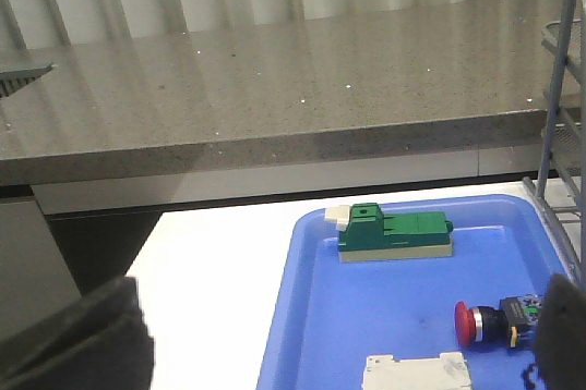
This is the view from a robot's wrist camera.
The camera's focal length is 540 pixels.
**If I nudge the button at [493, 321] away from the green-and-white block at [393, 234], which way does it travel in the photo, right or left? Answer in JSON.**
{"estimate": "right"}

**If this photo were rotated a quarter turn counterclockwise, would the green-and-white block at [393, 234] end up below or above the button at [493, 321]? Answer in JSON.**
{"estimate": "below"}

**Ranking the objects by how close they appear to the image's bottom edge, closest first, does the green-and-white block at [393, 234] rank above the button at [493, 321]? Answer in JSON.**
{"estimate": "no"}

